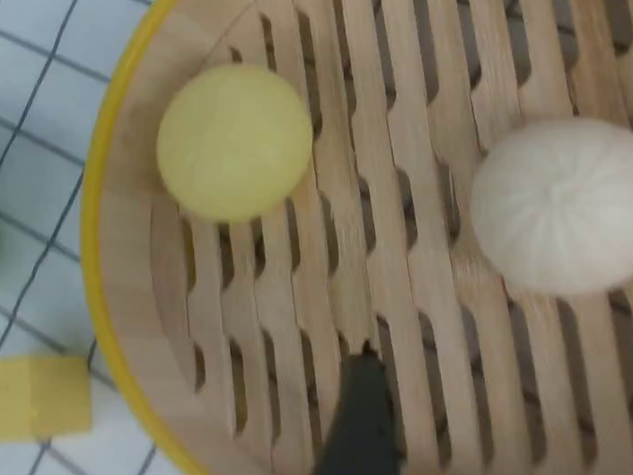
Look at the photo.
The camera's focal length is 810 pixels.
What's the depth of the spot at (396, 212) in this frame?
10.7 inches.
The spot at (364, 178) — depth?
10.9 inches.
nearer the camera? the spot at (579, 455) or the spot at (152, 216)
The spot at (579, 455).
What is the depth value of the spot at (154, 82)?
10.9 inches.
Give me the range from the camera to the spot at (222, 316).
11.6 inches.
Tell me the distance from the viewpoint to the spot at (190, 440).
10.4 inches.
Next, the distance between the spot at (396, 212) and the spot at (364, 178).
0.6 inches.
